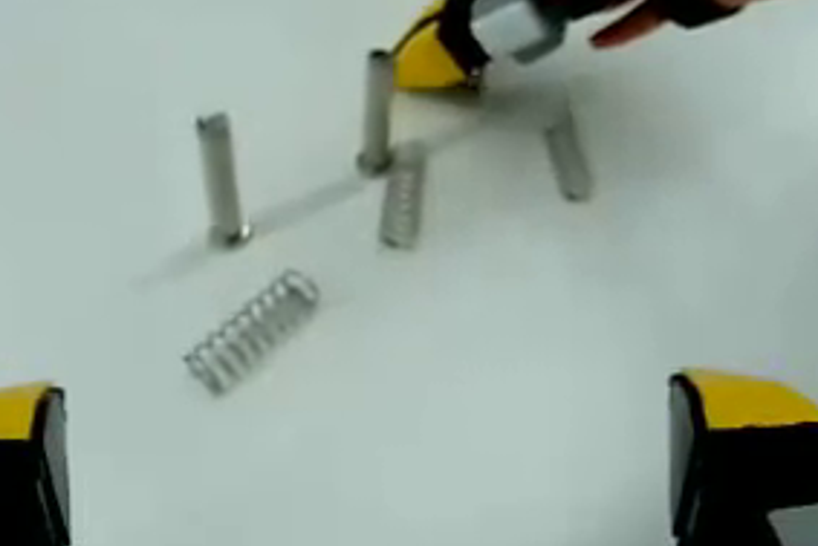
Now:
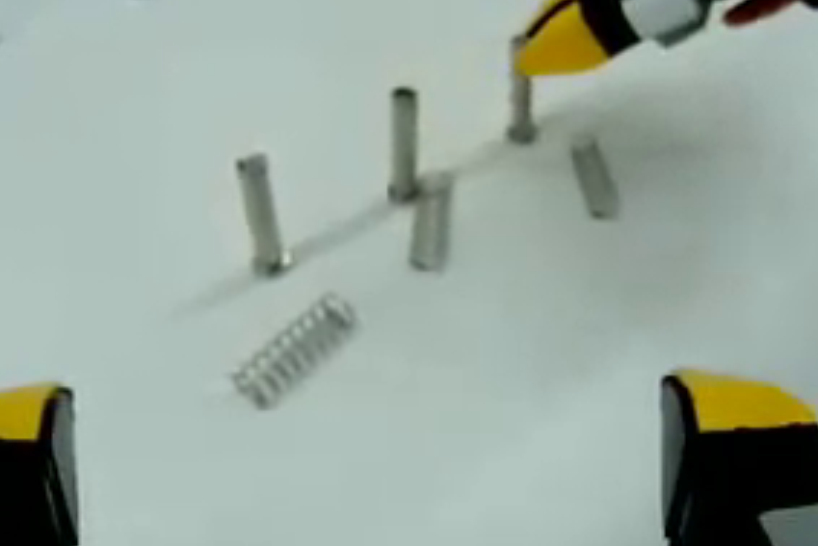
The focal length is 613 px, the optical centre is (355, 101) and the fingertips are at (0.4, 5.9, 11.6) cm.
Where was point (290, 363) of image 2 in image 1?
[248, 345]
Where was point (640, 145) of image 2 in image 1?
[612, 127]
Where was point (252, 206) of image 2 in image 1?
[212, 171]
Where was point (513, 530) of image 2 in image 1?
[486, 530]
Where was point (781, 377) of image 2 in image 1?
[787, 374]
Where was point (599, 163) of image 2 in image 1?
[573, 142]
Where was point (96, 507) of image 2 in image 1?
[84, 505]
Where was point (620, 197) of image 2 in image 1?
[594, 180]
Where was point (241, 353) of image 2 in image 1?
[196, 332]
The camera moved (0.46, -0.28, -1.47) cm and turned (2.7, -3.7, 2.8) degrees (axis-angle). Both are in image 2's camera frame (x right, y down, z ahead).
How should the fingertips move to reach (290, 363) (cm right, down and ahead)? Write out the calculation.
Match in image 1: (248, 345)
Lens distortion: too large to triangulate
Estimated depth ≈ 21.4 cm
Right of the camera ≈ -2.4 cm
Down from the camera ≈ 9.8 cm
From the fingertips = (right, down, depth) - fingertips = (-2.4, 9.8, 21.4) - (0.4, 5.9, 11.6) = (-2.8, 3.9, 9.8) cm
Would closing now pinch that exact spot? no
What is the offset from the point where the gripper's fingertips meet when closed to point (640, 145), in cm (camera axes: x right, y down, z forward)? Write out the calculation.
Match in image 1: (612, 127)
Lens distortion: too large to triangulate
Estimated depth ≈ 31.4 cm
Right of the camera ≈ 15.8 cm
Down from the camera ≈ 2.4 cm
From the fingertips = (right, down, depth) - fingertips = (15.8, 2.4, 31.4) - (0.4, 5.9, 11.6) = (15.4, -3.5, 19.8) cm
Would closing now pinch that exact spot? no
